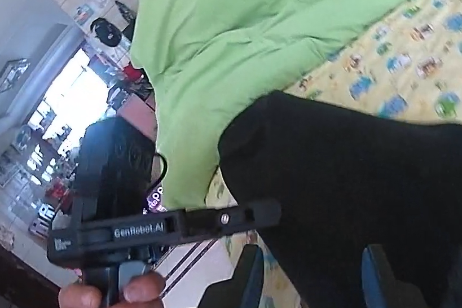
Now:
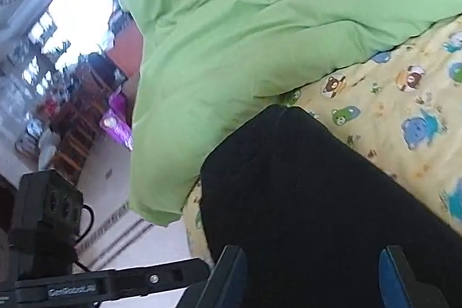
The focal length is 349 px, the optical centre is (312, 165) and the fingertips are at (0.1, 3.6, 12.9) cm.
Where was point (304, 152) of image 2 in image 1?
[287, 116]
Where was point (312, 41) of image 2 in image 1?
[285, 57]
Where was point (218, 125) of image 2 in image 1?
[226, 124]
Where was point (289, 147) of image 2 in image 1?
[276, 116]
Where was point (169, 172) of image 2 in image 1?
[193, 170]
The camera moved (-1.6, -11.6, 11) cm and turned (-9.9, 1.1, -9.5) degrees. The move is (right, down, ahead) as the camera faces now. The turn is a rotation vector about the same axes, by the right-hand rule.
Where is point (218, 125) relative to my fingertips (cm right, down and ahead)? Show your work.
In image 1: (226, 124)
Lens distortion: small
With the camera's turn undone = (226, 124) rotated by (9.9, -1.1, 9.5) degrees = (229, 46)
Shift in y = 46 - 125 = -79 px
Pixels from centre = 46 - 165 = -119 px
Depth = (focal length × move down - pixels from centre × move ahead) / shift = (349 × (-11.6) - (-119) × 11) / (-79) = (-4048.4 - (-1309)) / (-79) = -2739.4 / (-79) = 34.7 cm
Right of the camera ≈ -9.7 cm
Down from the camera ≈ -4.1 cm
Offset = (right, down, depth) - fingertips = (-9.7, -4.1, 34.7) - (0.1, 3.6, 12.9) = (-9.8, -7.7, 21.8) cm
Would closing now pinch that exact spot? no
